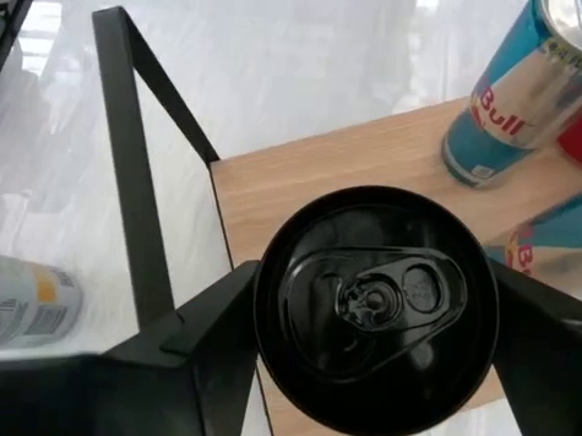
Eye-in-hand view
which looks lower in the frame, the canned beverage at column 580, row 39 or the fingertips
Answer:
In the frame, the fingertips appear lower than the canned beverage at column 580, row 39.
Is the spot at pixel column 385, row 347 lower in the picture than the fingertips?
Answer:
Yes.
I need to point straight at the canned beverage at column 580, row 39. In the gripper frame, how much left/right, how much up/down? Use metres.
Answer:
You'd move 0.084 metres right and 0.066 metres up.
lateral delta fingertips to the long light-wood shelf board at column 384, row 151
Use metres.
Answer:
It's 0.025 metres right.
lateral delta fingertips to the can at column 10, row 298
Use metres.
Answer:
It's 0.182 metres left.
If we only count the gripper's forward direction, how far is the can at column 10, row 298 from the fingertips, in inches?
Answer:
About 3.4 inches.
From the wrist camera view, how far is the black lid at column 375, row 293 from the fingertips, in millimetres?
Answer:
I'd put it at 18 millimetres.
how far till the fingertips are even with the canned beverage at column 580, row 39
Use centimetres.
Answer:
6.9 centimetres more.
